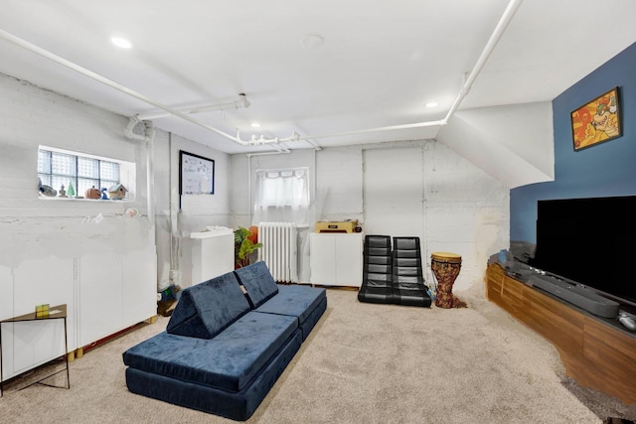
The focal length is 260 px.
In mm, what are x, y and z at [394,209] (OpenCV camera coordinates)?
(1362, -53, 4699)

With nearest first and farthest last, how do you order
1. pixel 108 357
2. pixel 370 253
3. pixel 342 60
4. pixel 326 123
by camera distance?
pixel 342 60 < pixel 108 357 < pixel 326 123 < pixel 370 253

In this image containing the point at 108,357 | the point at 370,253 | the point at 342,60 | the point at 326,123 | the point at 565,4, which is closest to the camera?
the point at 565,4

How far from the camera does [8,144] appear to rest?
221cm

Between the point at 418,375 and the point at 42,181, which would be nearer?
the point at 418,375

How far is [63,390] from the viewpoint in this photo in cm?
204

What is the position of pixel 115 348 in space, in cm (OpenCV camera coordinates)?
(-209, 140, 271)

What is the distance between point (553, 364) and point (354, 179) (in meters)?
3.51

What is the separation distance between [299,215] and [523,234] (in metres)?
3.47

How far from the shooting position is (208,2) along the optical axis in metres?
1.50

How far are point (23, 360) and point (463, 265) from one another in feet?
17.4

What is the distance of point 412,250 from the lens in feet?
14.2

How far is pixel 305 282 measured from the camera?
5.01m

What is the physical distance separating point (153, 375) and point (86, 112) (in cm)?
275

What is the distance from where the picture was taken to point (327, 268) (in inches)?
181

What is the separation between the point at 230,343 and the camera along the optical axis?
2082mm

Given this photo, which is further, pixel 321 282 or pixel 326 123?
pixel 321 282

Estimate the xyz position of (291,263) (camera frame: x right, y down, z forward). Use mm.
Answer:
(-492, 966, 4902)

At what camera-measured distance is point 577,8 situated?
1.55m

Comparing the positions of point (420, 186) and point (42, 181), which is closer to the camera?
point (42, 181)

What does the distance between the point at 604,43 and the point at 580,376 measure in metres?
2.52

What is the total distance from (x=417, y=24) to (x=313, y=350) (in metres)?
2.80

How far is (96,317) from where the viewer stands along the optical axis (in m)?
2.70
